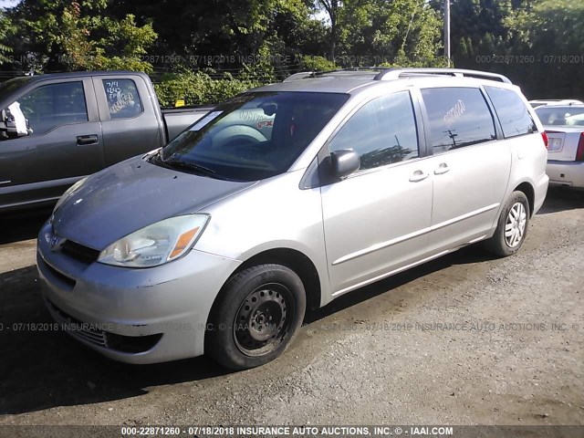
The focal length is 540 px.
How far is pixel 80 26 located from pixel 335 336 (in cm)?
1491

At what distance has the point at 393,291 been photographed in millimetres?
4613

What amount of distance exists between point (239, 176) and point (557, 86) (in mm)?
27091

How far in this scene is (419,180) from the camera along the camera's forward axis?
414 centimetres

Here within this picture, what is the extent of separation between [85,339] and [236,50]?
19902mm

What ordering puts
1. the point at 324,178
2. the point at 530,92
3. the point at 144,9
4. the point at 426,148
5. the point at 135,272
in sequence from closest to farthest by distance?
the point at 135,272 → the point at 324,178 → the point at 426,148 → the point at 144,9 → the point at 530,92

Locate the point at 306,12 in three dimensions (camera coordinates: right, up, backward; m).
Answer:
(0.61, 8.89, -23.33)

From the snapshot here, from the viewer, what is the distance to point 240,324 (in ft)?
10.6

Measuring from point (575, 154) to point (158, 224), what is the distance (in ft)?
21.5

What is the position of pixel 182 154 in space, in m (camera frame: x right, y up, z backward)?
(-0.84, 0.49, -4.15)

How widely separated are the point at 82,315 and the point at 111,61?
13148mm

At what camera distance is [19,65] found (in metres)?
15.3

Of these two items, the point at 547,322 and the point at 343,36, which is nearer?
the point at 547,322

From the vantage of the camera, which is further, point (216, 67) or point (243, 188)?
point (216, 67)

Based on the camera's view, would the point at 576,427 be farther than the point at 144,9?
No

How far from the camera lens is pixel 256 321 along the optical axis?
132 inches

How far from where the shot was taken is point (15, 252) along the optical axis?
5.63 metres

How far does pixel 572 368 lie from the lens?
11.4 feet

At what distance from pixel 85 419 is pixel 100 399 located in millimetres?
192

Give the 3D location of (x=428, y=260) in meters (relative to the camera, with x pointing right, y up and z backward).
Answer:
(1.13, -0.34, -4.50)

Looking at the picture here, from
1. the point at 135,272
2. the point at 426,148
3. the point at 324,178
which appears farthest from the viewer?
the point at 426,148

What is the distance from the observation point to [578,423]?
2955 mm

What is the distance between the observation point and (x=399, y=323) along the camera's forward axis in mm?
4039
